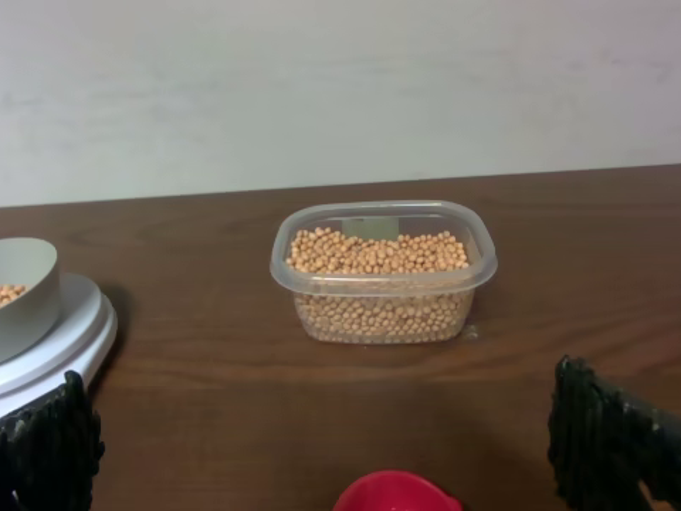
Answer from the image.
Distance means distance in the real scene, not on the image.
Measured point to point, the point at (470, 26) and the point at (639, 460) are 550 mm apart.
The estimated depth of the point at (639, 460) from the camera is 69 mm.
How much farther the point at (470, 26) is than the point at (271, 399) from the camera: 212 mm.
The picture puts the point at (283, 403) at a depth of 311 mm.
